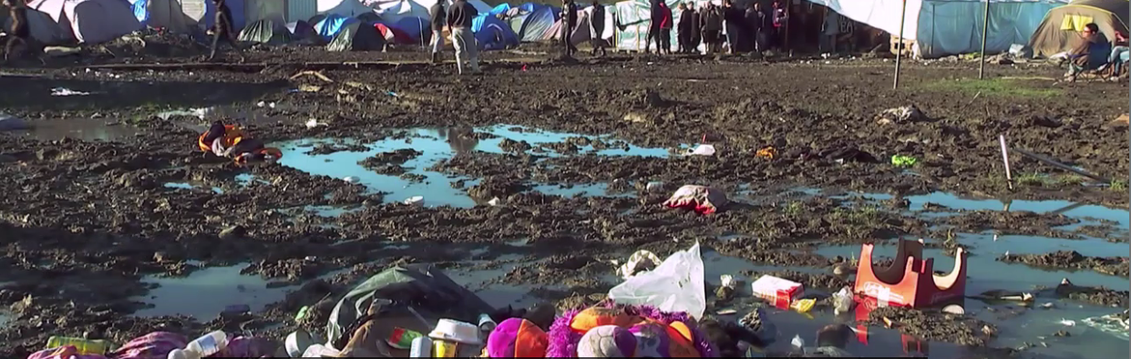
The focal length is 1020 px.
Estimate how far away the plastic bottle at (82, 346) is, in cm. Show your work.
Endpoints: (46, 342), (110, 347)
True size ≈ 23.9 cm
Size in the image = sqrt((110 - 46)^2 + (347 - 342)^2) = 64 px
Distance = focal length * true size / size in the image = 1020 * 23.9 / 64 = 380.9 cm
